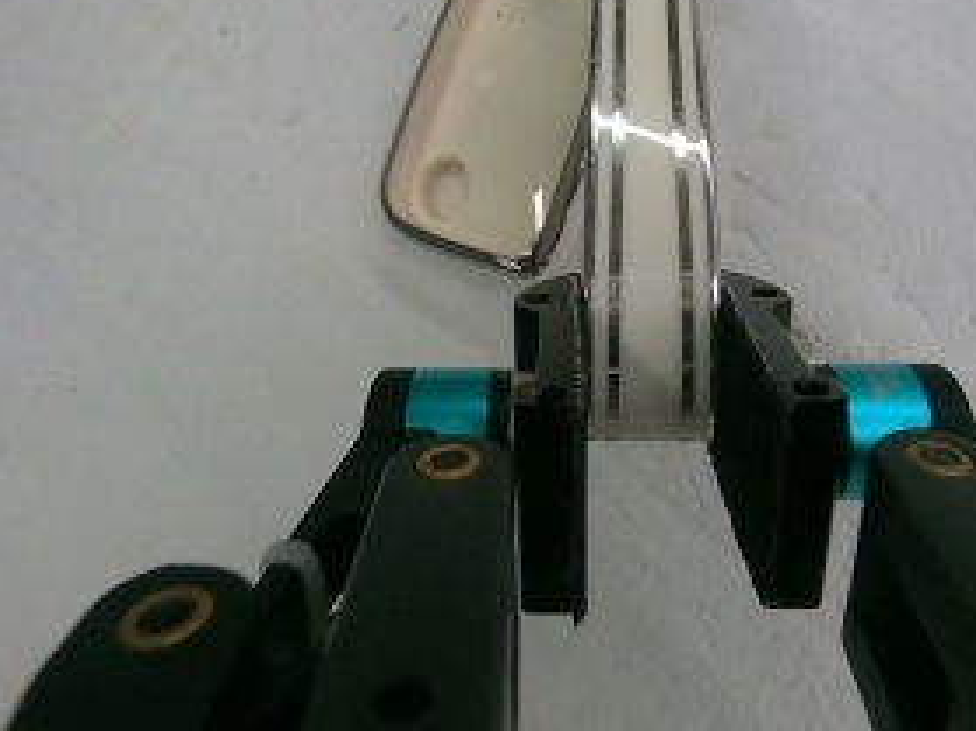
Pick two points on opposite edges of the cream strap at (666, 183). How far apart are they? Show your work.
Physical size ~ 1.5 cm
Edge pixels: (589, 183), (711, 183)
Size in the image = 711 - 589 = 122 px
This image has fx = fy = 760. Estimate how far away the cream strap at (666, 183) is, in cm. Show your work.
Distance = focal length * physical size / size in the image = 760 * 1.5 / 122 = 9.3 cm
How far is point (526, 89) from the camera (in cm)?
16.3
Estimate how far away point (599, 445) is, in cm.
14.3
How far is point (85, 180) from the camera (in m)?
0.173
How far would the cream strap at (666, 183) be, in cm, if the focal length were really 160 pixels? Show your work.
Distance = focal length * physical size / size in the image = 160 * 1.5 / 122 = 2.0 cm
